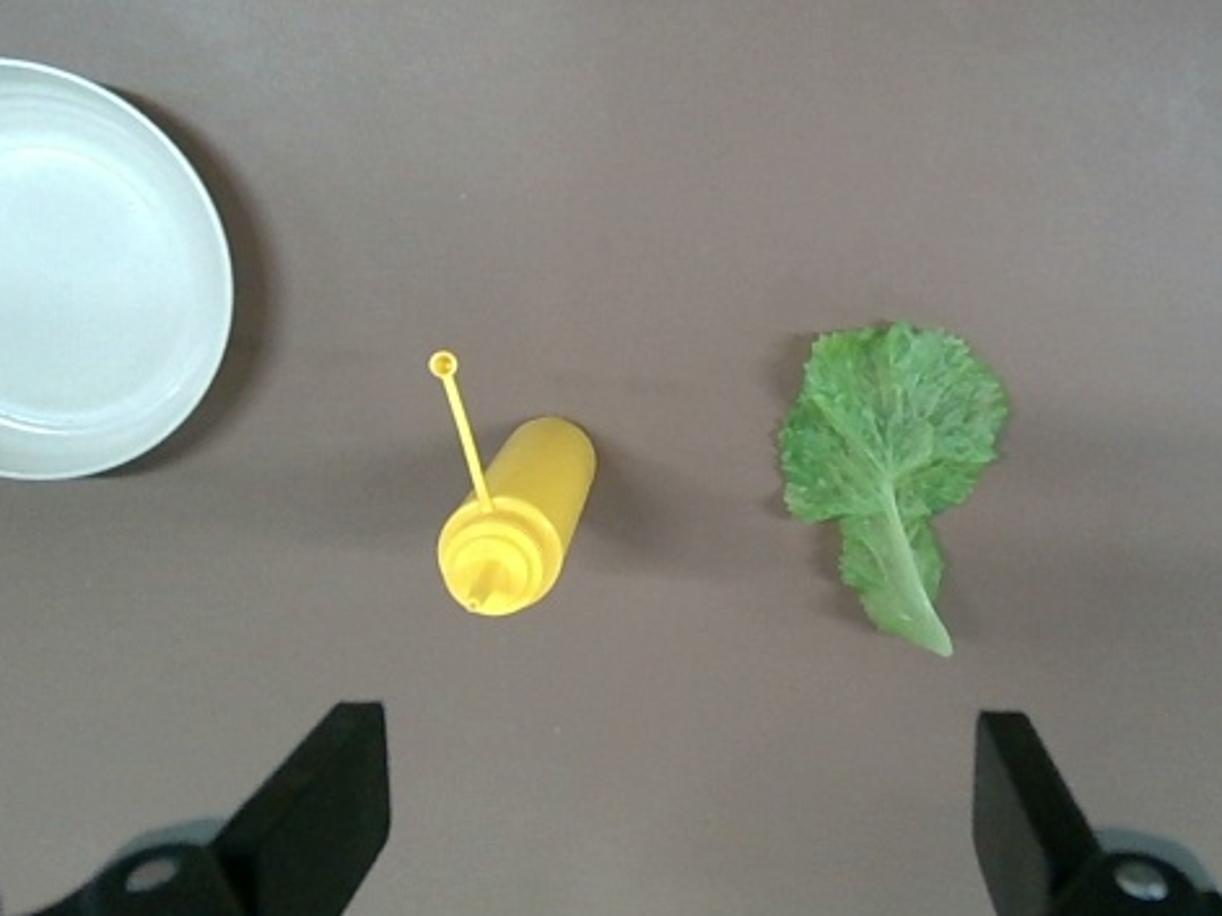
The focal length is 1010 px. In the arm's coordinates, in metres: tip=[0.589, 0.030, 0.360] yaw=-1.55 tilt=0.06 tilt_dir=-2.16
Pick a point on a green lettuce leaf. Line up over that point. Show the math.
Green lettuce leaf: at (891, 429)
Where the gripper would land: (696, 380)
Offset right in the picture ≈ 0.099 m
Offset up in the picture ≈ -0.024 m
Picture right, in the arm's axes = (cos(yaw), sin(yaw)) = (cos(-1.55), sin(-1.55)) = (0.021, -1.000)
Picture up, in the arm's axes = (-sin(yaw), cos(yaw)) = (1.000, 0.021)
Move = offset right · picture right + offset up · picture up = 0.099 · (0.021, -1.000) + (-0.024) · (1.000, 0.021) = (-0.022, -0.100) m
Target = tip + move = (0.589, 0.030) + (-0.022, -0.100) = (0.567, -0.070) m
Length of the move = √((-0.022)² + (-0.100)²) = 0.102 m
Already lined up (within 0.02 m)? 0.102 ≥ 0.02, so no
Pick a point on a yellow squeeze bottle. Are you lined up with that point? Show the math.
Yellow squeeze bottle: at (504, 543)
Where the gripper would land: (696, 380)
Offset right in the picture ≈ -0.071 m
Offset up in the picture ≈ -0.037 m
Picture right, in the arm's axes = (cos(yaw), sin(yaw)) = (cos(-1.55), sin(-1.55)) = (0.021, -1.000)
Picture up, in the arm's axes = (-sin(yaw), cos(yaw)) = (1.000, 0.021)
Move = offset right · picture right + offset up · picture up = -0.071 · (0.021, -1.000) + (-0.037) · (1.000, 0.021) = (-0.038, 0.070) m
Target = tip + move = (0.589, 0.030) + (-0.038, 0.070) = (0.551, 0.100) m
Length of the move = √((-0.038)² + 0.070²) = 0.080 m
Lined up (within 0.02 m)? 0.080 ≥ 0.02, so no
